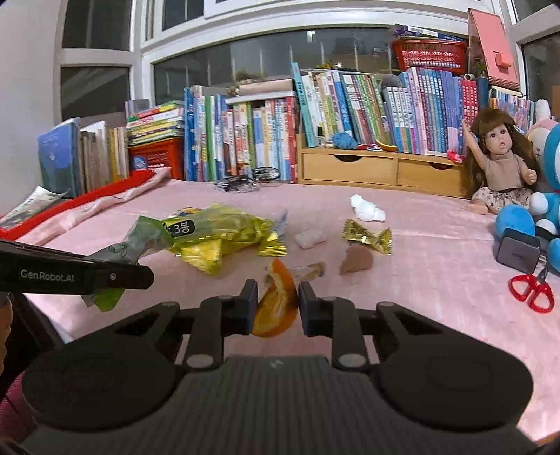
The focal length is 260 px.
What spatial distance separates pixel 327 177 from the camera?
0.66 meters

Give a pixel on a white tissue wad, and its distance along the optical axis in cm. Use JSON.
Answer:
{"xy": [366, 208], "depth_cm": 40.7}

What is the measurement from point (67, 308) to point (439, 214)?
597 mm

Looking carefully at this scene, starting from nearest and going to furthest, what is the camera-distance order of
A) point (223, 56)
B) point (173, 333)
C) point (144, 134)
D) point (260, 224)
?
point (173, 333) → point (260, 224) → point (144, 134) → point (223, 56)

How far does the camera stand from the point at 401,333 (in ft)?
0.21

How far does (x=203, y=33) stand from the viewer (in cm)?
77.0

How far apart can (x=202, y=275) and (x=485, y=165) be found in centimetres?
59.1

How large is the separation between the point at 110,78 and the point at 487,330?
130.5 centimetres

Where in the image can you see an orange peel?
(277, 305)

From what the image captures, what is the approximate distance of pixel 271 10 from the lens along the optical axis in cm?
65.4

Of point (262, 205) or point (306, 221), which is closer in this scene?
point (306, 221)

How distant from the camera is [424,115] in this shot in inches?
21.38

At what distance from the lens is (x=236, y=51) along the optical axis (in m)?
0.86

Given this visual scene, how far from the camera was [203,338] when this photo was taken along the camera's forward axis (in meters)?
0.07

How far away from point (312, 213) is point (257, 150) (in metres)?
0.37

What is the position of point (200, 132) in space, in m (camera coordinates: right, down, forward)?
(-0.236, -0.284, 0.719)

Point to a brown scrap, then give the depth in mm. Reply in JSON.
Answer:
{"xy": [357, 262], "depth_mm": 287}

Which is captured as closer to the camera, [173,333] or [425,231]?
[173,333]

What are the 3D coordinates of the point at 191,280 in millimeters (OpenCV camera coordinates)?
(-99, 60, 278)

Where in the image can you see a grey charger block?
(519, 250)

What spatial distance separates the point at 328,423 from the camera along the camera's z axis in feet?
0.12

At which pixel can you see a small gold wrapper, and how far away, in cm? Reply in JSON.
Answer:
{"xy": [368, 236], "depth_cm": 31.9}
